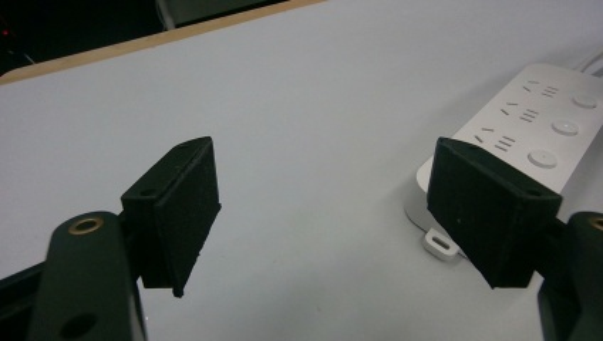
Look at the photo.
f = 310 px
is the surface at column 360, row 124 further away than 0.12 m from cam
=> yes
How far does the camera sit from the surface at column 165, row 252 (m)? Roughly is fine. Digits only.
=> 0.07
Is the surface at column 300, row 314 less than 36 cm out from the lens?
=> yes
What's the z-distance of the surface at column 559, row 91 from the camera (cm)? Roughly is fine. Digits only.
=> 24
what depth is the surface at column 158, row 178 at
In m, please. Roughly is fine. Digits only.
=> 0.08
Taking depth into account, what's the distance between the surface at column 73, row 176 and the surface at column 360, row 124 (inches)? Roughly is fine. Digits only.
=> 10
